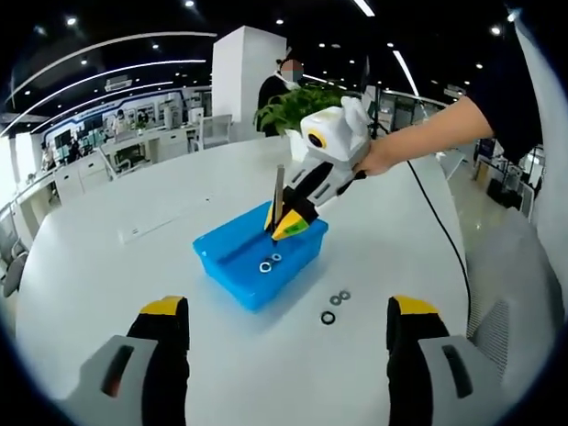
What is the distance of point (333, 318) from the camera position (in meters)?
0.205

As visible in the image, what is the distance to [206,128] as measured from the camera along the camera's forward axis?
7.315 feet

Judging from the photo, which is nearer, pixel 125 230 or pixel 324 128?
pixel 324 128

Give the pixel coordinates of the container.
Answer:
[232,277]

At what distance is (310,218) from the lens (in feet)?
0.782

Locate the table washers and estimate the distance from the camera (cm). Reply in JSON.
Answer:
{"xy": [328, 318], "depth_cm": 20.6}

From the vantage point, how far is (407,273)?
259mm

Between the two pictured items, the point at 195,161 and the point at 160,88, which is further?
the point at 160,88

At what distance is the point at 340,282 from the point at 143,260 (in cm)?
32.6

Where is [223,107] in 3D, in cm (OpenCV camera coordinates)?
(-107.6, -185.8, 295.2)

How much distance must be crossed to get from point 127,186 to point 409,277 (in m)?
0.881

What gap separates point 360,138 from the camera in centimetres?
20.6

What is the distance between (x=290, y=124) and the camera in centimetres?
62.8

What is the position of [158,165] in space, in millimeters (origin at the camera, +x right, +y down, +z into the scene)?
(-610, -229, 777)

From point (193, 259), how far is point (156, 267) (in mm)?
68

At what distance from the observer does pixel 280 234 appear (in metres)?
0.246

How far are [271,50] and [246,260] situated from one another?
373.2 cm

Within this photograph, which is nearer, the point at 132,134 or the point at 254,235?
the point at 254,235

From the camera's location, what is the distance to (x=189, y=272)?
0.260 meters
